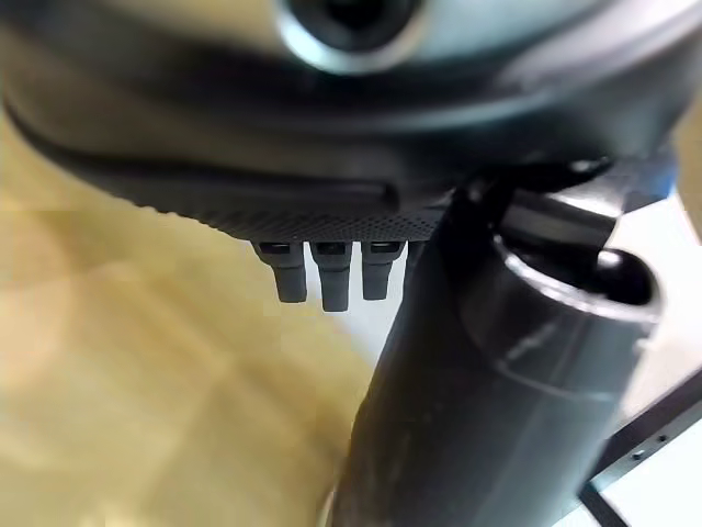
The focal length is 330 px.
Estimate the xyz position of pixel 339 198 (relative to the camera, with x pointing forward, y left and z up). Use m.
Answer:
(0.062, 0.005, 0.015)

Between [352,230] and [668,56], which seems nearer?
[668,56]

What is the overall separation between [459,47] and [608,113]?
0.023m

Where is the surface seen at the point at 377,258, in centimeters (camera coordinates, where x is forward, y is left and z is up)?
(13.7, -0.5, 0.8)

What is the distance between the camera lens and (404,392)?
0.068 meters

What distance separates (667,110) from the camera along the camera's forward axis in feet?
0.158

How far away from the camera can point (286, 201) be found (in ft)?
0.206

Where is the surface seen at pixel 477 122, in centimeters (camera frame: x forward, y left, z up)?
(4.9, -1.7, 2.3)

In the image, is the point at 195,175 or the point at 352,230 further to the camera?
the point at 352,230

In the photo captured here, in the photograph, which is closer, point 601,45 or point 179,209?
point 601,45

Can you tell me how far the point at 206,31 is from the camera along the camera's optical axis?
1.64 inches

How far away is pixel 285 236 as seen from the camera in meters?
0.091

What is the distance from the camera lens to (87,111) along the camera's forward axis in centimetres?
4.8

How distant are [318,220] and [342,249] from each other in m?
0.058

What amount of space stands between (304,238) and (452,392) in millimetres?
57

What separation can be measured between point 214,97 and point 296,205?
22 mm

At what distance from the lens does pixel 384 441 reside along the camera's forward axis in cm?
7.3

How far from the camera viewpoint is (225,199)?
2.50 inches

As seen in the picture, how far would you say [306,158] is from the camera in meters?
0.054

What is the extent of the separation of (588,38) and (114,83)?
6.1 cm
